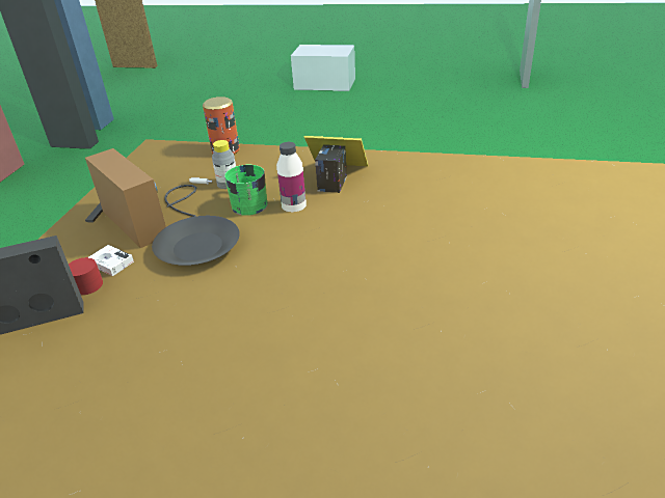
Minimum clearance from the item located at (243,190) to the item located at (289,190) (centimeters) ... 3
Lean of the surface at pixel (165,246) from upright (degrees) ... 63
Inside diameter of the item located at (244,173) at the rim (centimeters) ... 7
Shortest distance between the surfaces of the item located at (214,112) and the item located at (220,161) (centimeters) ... 10
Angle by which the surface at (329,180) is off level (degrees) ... 90
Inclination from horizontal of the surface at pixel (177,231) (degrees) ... 28
